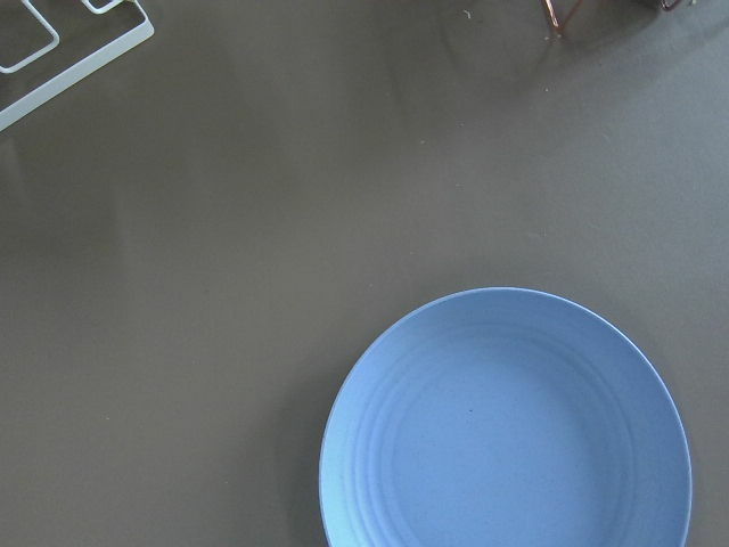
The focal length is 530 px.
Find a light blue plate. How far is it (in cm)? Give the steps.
Location: (502, 421)
Edges: (329, 417), (679, 417)
Size in the image = 679 - 329 = 350 px
True size ≈ 21.7 cm
Distance = focal length * true size / size in the image = 530 * 21.7 / 350 = 32.9 cm
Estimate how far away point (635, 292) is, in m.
0.364
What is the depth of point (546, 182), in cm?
37.2
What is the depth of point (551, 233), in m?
0.367
